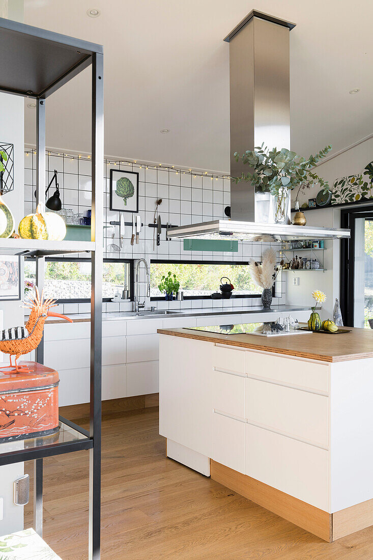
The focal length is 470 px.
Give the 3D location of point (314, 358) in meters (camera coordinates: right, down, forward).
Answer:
(0.62, 0.38, 2.26)

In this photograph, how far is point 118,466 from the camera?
307 cm

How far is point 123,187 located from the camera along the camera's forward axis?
4.84 m

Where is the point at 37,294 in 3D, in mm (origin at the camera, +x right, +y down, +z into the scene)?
(-375, 37, 1182)

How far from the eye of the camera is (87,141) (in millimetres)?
4211

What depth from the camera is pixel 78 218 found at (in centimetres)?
448

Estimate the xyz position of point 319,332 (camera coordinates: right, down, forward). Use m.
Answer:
(0.93, 0.37, 3.27)

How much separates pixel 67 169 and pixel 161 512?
323 centimetres

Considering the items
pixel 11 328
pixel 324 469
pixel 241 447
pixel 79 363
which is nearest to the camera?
pixel 11 328

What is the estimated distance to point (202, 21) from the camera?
2.78m

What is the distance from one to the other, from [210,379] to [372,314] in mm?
2828

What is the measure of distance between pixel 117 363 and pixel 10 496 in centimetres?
251

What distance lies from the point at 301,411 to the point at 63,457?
181 cm

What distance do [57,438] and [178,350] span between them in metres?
2.09

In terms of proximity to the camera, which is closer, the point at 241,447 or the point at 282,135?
the point at 241,447

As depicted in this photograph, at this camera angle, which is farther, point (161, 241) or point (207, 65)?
point (161, 241)

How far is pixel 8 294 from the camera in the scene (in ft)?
5.74

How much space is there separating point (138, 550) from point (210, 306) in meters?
3.42

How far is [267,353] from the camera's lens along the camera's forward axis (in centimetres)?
252

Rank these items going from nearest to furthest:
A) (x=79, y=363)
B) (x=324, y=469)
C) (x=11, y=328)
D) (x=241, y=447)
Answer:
(x=11, y=328) → (x=324, y=469) → (x=241, y=447) → (x=79, y=363)

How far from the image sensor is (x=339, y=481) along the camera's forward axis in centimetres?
220

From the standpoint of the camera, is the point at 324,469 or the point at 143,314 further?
the point at 143,314

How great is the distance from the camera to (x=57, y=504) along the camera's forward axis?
8.41 feet
